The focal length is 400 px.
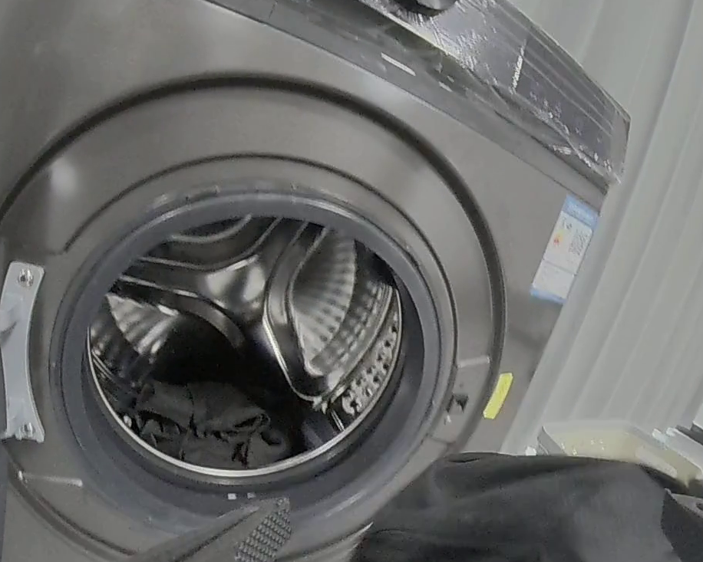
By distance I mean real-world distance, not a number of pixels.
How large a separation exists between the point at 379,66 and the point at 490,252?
0.186 meters

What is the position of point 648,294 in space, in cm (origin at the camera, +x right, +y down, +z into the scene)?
(101.6, 3.7, 112.5)

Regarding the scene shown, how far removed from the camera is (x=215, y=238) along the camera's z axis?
1.783ft

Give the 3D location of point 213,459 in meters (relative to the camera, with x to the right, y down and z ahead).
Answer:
(-0.157, 0.188, 0.415)

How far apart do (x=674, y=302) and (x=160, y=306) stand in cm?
165.3

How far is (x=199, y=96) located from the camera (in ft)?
0.790

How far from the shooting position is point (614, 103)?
0.349 m

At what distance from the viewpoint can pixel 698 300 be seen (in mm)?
1291

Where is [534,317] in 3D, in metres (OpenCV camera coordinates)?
(0.191, 0.038, 0.390)

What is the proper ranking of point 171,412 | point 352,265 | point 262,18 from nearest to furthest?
point 262,18 → point 171,412 → point 352,265

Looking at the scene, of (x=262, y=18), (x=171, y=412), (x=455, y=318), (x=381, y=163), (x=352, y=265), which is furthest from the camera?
(x=352, y=265)

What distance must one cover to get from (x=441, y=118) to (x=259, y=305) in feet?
1.280

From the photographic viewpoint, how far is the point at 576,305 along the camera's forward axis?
101.0 centimetres

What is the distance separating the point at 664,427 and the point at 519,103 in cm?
214.4

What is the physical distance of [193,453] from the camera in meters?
0.409

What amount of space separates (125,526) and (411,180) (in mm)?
380

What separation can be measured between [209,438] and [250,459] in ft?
0.177

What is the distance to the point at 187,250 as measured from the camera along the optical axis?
0.538 meters

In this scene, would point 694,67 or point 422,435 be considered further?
point 694,67

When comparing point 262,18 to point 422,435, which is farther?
point 422,435

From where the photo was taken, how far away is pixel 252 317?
1.924ft

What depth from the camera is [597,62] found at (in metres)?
0.790

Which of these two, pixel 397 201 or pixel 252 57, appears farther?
pixel 397 201
